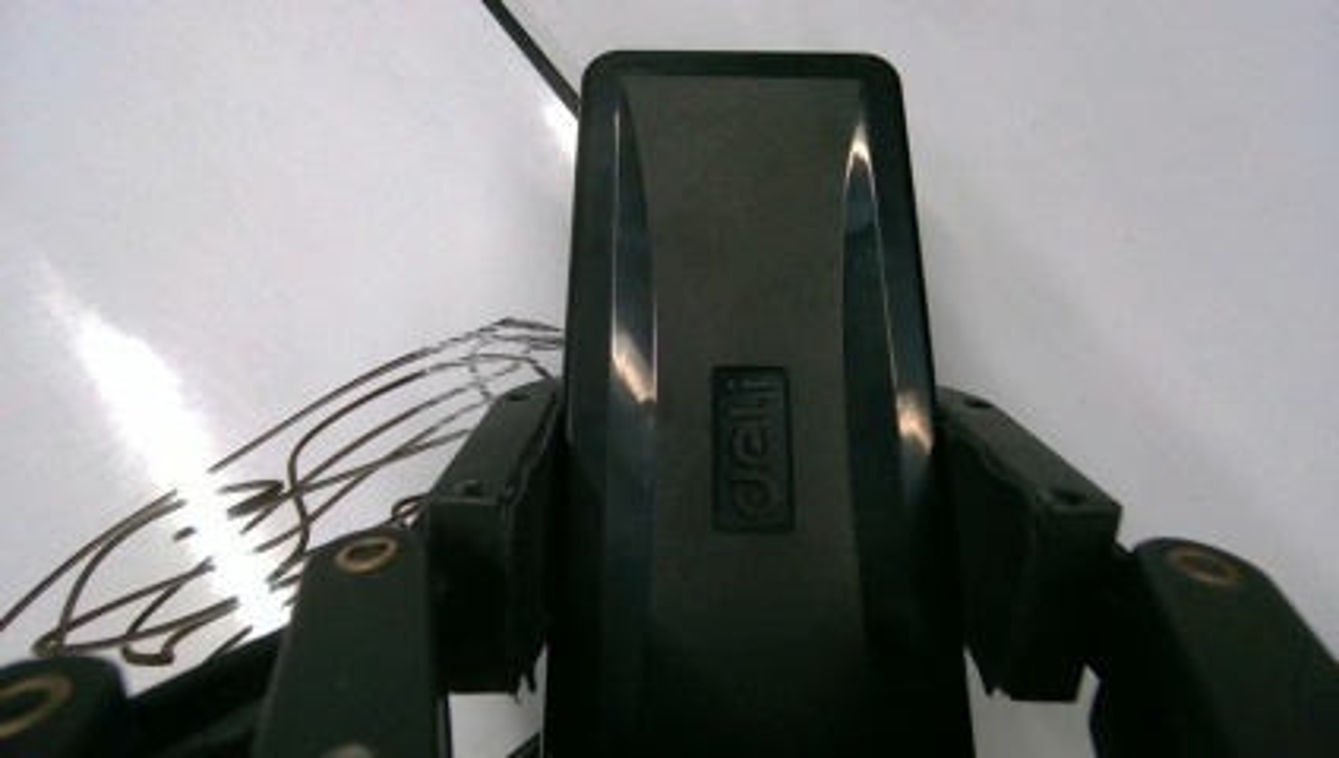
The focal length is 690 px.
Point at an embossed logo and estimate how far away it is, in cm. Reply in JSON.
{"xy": [750, 390], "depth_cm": 7.9}
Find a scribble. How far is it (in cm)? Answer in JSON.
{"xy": [405, 409], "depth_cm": 11.6}
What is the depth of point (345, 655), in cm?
4.9
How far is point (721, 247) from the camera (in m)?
0.084
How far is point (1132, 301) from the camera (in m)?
0.134
